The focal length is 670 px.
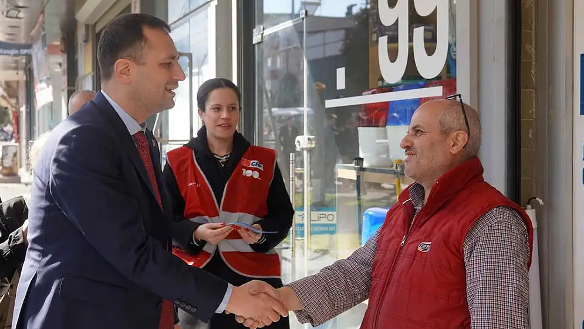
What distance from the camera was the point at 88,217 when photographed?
5.50ft

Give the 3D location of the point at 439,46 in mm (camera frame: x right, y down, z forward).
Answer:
(649, -517, 2950)

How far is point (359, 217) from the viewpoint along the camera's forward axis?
377 cm

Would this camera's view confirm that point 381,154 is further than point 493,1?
Yes

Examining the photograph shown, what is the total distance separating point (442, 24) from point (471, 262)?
144 centimetres

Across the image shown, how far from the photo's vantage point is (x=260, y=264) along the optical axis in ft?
9.72

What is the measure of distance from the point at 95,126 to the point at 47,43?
16.3 m

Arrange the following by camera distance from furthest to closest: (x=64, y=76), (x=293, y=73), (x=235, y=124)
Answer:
1. (x=64, y=76)
2. (x=293, y=73)
3. (x=235, y=124)

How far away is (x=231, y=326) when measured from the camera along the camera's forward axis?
2.84 metres

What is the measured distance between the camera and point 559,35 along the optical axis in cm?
243

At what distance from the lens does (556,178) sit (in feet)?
8.06

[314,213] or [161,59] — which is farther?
[314,213]

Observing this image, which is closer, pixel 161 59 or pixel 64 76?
pixel 161 59

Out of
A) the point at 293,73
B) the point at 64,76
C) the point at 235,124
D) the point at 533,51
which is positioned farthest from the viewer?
the point at 64,76

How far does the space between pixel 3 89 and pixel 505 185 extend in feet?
144

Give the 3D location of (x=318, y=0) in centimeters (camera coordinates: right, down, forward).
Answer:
(17, -103, 422)

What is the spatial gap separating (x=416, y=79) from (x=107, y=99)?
5.44 ft

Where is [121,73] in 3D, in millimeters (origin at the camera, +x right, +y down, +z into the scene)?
(-479, -254, 1884)

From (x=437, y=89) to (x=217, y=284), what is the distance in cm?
156

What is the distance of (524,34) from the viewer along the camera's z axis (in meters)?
2.54

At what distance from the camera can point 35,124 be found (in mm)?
24419

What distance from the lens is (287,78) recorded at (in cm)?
470

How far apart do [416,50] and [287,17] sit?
1.76m
